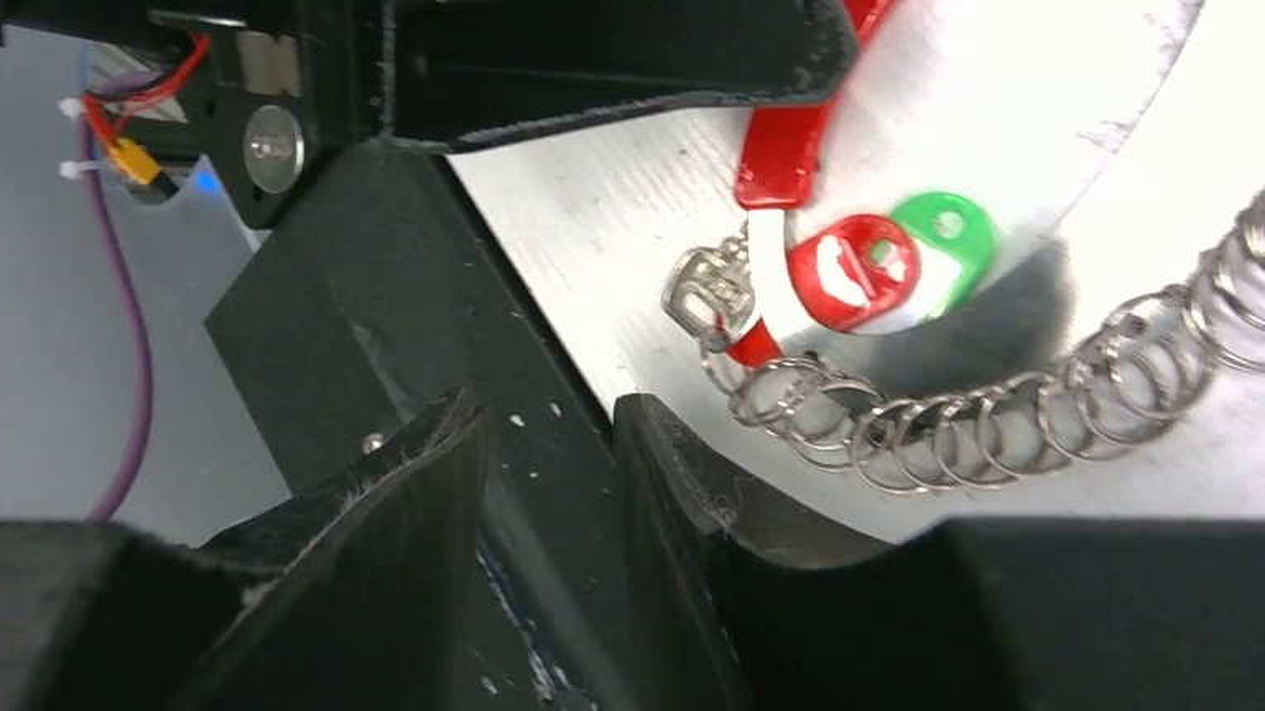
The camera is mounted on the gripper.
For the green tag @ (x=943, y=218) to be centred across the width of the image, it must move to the left.
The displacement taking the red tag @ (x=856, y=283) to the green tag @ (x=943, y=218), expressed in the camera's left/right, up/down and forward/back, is 0.015 meters right, 0.013 meters up and 0.009 meters back.
